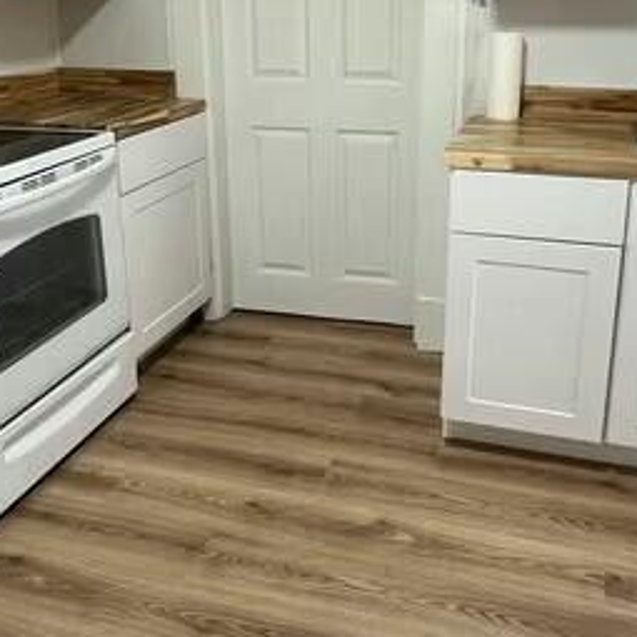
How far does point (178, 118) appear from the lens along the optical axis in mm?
2719

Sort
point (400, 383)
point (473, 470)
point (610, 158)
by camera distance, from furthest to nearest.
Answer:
point (400, 383), point (473, 470), point (610, 158)

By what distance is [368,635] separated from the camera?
5.91 feet

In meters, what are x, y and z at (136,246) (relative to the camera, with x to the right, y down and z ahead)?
(-0.60, -0.25, 2.60)

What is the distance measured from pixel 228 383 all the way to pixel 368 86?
1206mm

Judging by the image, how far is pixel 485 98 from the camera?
2.62 meters

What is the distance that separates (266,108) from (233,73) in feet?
0.61

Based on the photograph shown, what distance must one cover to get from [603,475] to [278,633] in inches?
41.3

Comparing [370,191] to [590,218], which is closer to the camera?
[590,218]

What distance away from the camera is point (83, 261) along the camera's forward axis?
236 cm

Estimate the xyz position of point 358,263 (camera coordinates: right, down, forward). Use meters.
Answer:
(0.16, -0.24, 3.17)

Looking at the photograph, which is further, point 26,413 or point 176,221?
point 176,221

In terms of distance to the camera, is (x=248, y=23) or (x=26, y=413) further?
(x=248, y=23)

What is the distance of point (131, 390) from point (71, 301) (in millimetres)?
454

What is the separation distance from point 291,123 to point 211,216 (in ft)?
1.58

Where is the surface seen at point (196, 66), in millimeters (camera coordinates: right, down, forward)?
(-463, -961, 2882)

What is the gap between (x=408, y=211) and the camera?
302 cm

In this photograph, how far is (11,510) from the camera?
2.21m

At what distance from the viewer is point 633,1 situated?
2375mm

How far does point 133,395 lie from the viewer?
273 centimetres

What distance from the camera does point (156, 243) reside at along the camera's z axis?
2.72m

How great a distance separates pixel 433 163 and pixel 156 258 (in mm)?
1033

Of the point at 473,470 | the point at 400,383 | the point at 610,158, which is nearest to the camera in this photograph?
the point at 610,158
